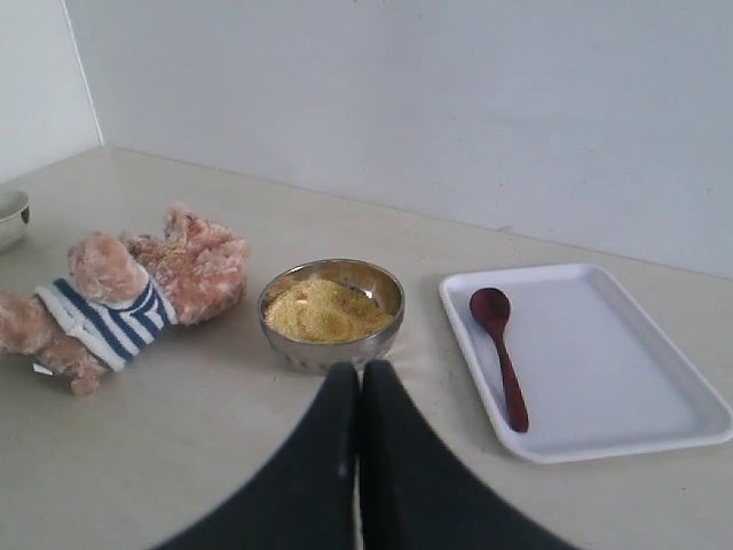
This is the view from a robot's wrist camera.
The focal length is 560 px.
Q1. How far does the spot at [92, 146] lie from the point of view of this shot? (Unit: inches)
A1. 43.8

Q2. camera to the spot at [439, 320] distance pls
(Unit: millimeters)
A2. 600

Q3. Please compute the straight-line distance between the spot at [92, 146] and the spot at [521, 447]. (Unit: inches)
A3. 39.4

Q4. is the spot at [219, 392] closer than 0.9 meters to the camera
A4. yes

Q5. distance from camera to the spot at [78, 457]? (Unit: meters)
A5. 0.466

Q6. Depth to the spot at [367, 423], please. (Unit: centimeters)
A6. 9.4

